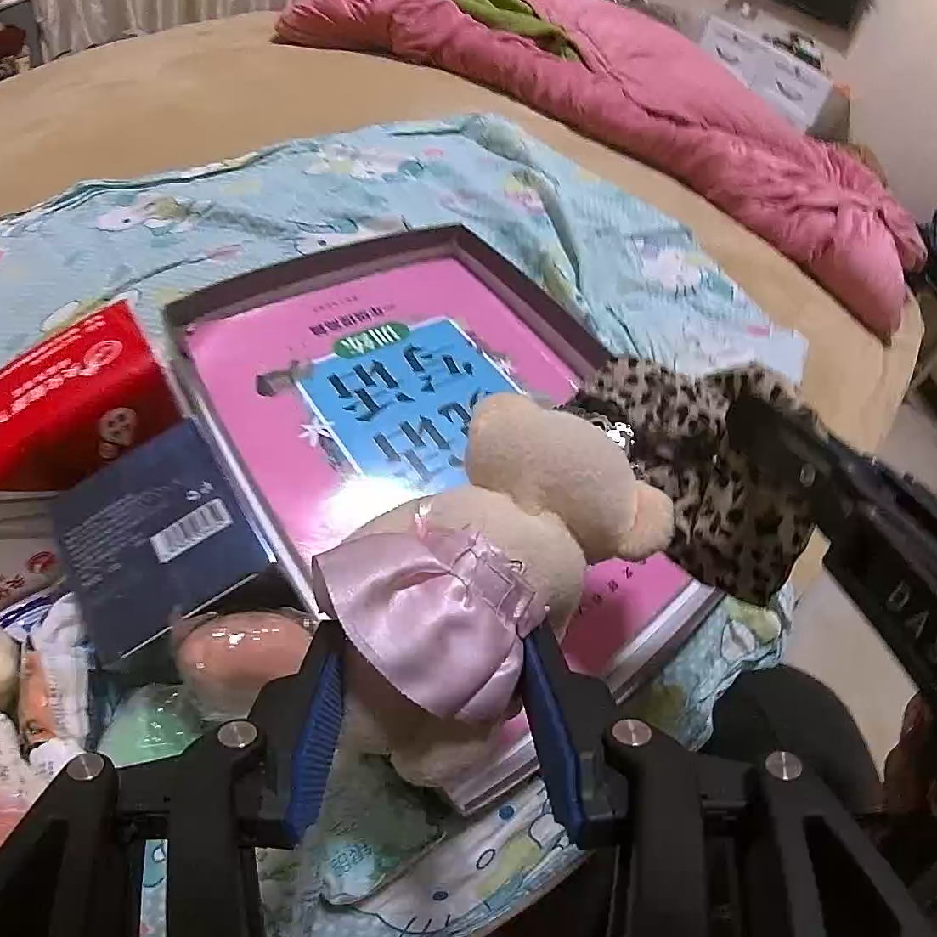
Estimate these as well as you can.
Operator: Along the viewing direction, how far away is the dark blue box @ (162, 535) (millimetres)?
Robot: 167 millimetres
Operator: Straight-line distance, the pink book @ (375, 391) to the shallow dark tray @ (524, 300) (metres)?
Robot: 0.131 metres
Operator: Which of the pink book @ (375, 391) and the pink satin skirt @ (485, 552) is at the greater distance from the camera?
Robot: the pink book
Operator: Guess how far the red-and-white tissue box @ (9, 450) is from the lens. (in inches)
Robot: 6.0 inches
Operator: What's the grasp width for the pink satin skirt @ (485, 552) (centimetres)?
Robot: 4.7 centimetres
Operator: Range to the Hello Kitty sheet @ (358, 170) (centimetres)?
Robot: 43.7 centimetres
